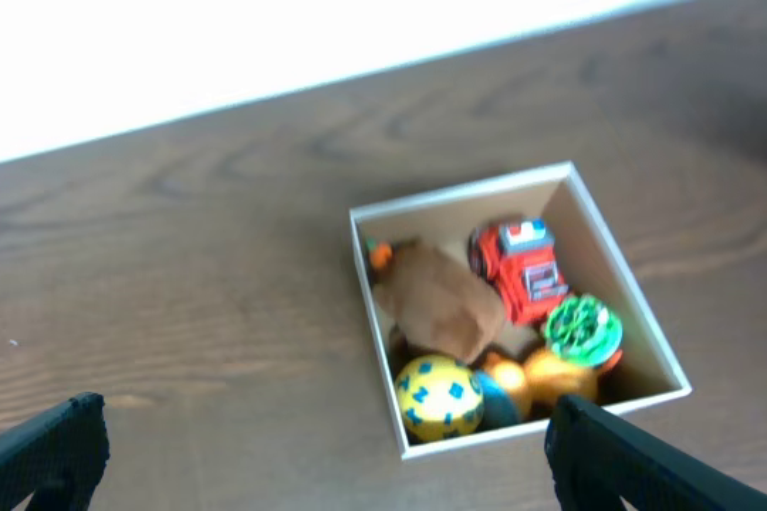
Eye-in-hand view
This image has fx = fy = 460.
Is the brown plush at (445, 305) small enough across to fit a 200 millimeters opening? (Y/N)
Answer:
Y
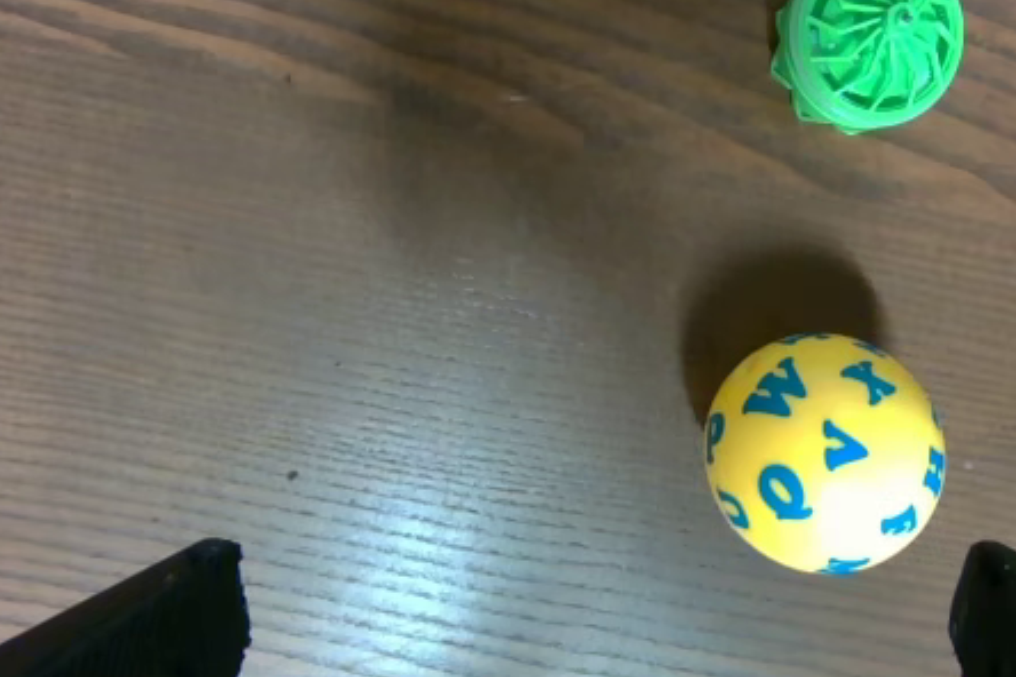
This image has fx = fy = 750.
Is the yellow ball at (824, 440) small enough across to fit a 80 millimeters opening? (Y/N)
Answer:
Y
